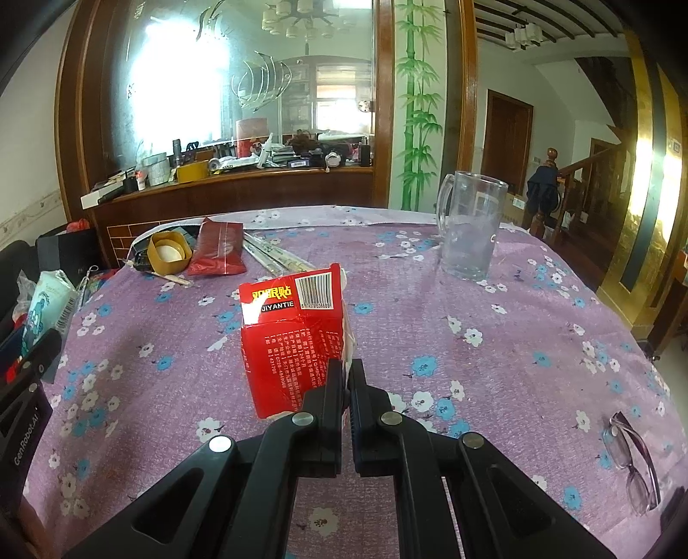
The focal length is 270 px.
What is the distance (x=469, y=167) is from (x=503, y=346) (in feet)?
2.09

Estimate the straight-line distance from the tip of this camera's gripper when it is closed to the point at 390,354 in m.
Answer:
0.12

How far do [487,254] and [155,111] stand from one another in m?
1.21

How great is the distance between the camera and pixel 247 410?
187mm

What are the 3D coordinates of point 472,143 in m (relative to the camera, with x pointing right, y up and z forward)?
(0.390, 0.452, 0.606)

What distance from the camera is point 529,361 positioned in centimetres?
22.4

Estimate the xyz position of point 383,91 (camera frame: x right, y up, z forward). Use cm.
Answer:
(12.0, 56.0, 55.1)

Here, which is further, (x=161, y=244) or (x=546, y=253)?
(x=546, y=253)

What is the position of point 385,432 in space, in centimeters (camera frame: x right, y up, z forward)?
(1.4, -4.1, 7.1)

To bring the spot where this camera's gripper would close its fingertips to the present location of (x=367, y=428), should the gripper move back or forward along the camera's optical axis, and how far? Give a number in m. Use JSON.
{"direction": "back", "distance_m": 0.057}

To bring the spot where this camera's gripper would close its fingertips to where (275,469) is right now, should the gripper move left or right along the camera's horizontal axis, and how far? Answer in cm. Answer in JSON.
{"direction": "left", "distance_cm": 1.7}

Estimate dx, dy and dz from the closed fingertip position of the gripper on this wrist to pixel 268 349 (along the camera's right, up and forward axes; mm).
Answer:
(-37, 10, 1)

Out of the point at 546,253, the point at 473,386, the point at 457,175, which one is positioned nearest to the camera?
the point at 473,386

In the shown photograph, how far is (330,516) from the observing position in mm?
123

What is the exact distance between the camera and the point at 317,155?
2.096ft

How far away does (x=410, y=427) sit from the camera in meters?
0.07

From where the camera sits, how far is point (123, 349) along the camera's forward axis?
0.734 ft

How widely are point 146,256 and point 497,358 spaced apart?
0.49 meters

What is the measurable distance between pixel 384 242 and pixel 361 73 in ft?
2.14

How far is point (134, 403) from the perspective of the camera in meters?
0.17

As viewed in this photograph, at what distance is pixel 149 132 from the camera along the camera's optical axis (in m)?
0.70

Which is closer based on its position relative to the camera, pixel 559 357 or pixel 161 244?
pixel 559 357

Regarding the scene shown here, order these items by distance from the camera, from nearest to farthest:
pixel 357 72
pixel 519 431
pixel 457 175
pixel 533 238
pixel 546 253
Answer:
1. pixel 519 431
2. pixel 457 175
3. pixel 546 253
4. pixel 533 238
5. pixel 357 72

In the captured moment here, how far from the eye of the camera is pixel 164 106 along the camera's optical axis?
65.1cm

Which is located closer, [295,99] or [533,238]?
[533,238]

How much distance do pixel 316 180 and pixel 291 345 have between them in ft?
2.09

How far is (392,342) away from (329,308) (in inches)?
5.76
